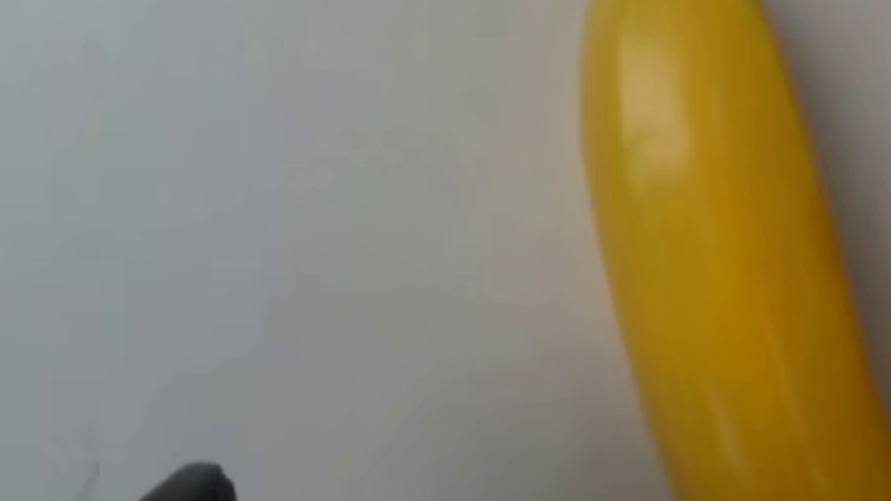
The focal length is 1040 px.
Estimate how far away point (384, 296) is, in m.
0.18
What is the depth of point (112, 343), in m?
0.18
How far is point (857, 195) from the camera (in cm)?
18.4
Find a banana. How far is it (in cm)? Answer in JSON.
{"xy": [786, 467], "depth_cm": 15.1}
